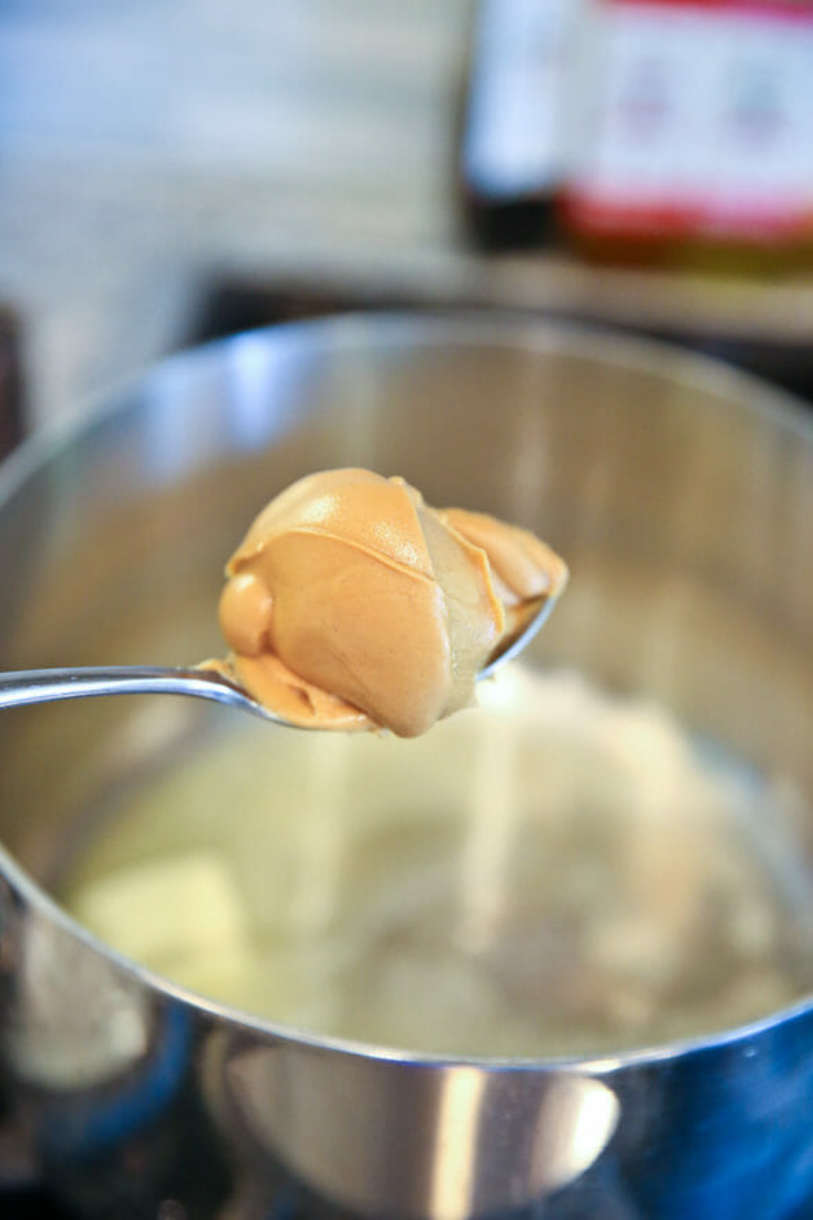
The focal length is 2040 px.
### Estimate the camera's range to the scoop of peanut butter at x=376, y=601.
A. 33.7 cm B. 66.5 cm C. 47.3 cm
A. 33.7 cm

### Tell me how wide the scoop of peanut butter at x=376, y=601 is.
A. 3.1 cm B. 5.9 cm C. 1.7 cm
B. 5.9 cm

